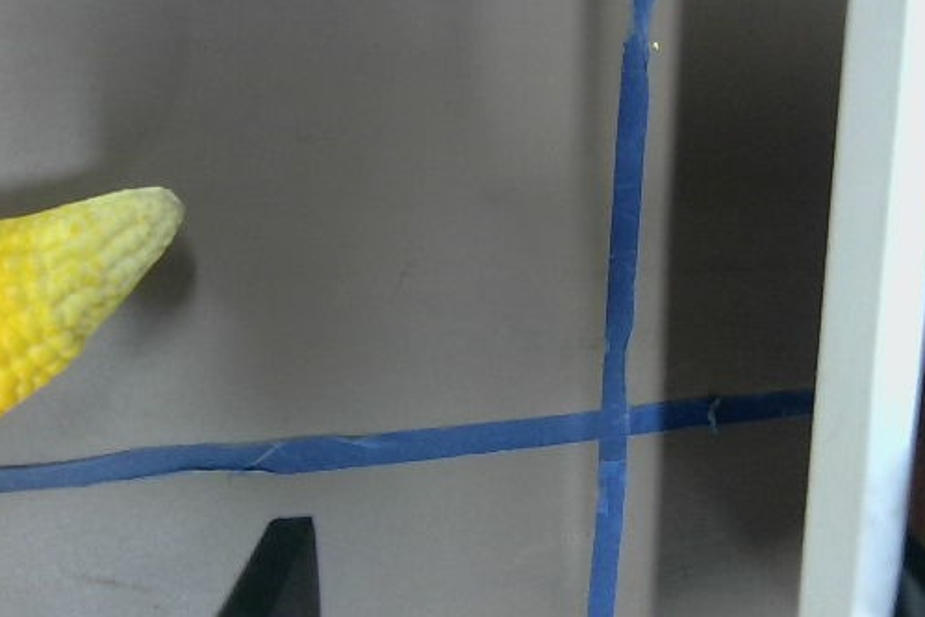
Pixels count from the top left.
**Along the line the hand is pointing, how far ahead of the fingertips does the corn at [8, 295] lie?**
The corn at [8, 295] is 3cm ahead.

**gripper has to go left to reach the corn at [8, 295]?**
yes

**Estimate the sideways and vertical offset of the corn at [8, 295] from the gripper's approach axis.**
Shift 12cm left and 4cm up.

